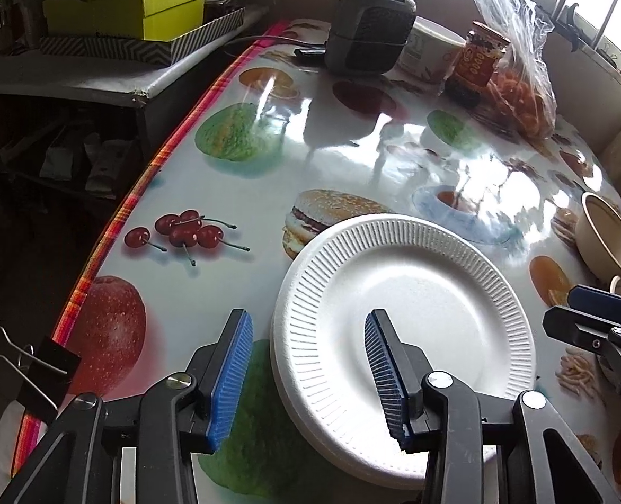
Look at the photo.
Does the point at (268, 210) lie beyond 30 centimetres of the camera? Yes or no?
no
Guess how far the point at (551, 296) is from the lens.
about 24.5 centimetres
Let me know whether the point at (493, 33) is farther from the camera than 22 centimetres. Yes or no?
yes
